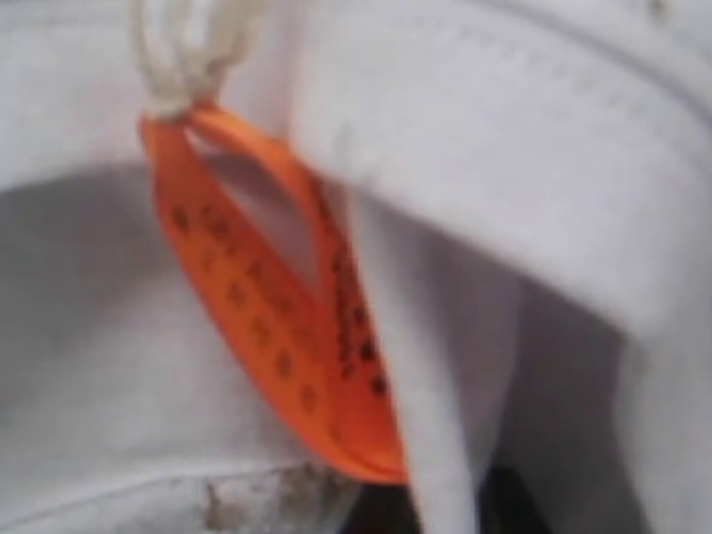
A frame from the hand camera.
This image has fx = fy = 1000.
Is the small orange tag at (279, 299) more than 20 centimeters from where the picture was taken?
No
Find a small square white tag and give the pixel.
I can't answer that: there isn't a small square white tag in the photo.
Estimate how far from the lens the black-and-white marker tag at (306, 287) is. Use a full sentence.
I can't spot any black-and-white marker tag.
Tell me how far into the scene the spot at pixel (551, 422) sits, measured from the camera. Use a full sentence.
Measured from the camera, the spot at pixel (551, 422) is 11.9 centimeters away.
